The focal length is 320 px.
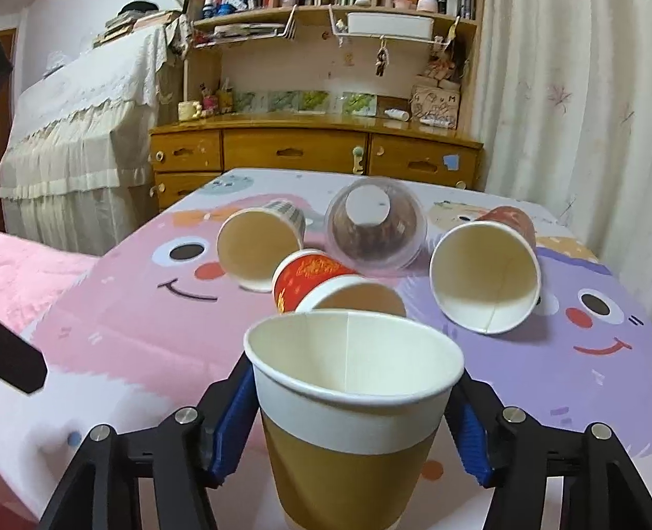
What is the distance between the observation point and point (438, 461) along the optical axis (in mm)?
142

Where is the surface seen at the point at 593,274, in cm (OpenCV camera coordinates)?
(36.2, 0.9, 32.0)

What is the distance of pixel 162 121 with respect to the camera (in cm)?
116.7

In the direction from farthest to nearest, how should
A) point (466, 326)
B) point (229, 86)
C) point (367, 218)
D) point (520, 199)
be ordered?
point (229, 86) → point (520, 199) → point (367, 218) → point (466, 326)

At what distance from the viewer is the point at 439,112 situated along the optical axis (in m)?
1.18

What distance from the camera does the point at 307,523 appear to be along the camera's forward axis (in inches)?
3.60

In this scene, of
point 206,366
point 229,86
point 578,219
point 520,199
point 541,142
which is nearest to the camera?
point 206,366

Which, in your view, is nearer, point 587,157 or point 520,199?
point 587,157

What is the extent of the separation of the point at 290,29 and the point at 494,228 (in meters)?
1.24

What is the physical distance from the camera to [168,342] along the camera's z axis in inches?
8.56

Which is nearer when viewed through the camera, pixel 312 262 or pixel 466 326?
pixel 312 262

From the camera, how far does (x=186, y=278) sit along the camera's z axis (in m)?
0.29

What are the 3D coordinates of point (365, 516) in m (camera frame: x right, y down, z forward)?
(0.012, 0.086, 0.084)

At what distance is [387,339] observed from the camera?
12.2 centimetres

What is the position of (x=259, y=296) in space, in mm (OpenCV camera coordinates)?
(-58, 27, 271)

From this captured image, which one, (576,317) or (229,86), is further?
(229,86)

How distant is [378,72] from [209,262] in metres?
1.03

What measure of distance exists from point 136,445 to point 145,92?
1.45 m

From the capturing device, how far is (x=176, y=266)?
31.0 centimetres

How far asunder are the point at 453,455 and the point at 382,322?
3.82 inches

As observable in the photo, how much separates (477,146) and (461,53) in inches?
22.79

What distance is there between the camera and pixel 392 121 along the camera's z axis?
1.22 meters

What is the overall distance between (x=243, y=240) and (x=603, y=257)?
56.8 cm
